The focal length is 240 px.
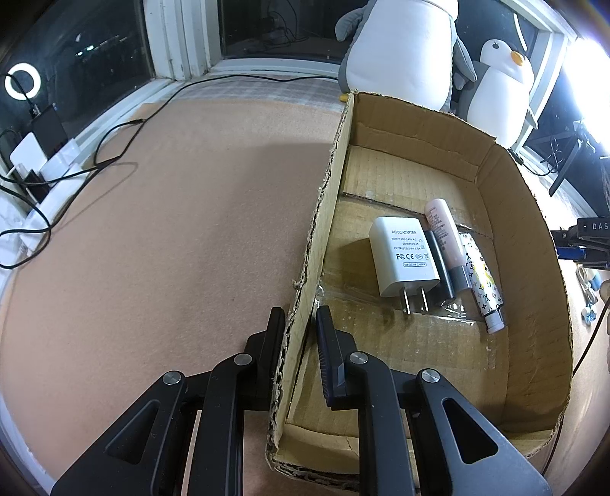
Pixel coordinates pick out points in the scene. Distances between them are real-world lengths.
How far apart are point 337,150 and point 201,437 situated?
0.491 ft

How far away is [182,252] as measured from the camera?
154mm

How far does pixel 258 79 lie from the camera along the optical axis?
343 millimetres

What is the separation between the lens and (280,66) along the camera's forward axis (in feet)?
1.178

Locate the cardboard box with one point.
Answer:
(328, 198)

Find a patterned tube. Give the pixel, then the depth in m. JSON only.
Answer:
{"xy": [482, 282], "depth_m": 0.130}

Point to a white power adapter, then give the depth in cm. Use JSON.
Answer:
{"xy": [402, 261], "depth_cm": 12.6}

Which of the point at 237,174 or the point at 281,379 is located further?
the point at 237,174

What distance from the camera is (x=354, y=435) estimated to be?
9.6 centimetres

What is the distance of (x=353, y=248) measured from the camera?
0.157 meters

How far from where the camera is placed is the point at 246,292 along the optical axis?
0.466ft

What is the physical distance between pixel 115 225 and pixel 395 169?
0.883 ft

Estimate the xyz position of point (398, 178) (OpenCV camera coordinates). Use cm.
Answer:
(8.9, -6.9, 19.5)

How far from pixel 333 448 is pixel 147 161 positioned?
30.5 cm

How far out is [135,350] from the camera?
0.115 metres

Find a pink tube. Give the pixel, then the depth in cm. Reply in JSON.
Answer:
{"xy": [446, 240], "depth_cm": 14.4}

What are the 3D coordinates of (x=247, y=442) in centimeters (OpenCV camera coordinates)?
(-3.0, 10.3, 9.6)

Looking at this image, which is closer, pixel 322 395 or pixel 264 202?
pixel 322 395

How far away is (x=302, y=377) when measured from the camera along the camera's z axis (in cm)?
11.3

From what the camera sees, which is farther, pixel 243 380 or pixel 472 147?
pixel 472 147

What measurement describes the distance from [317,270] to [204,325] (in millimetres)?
76

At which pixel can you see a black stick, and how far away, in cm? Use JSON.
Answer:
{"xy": [440, 269], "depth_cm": 13.5}
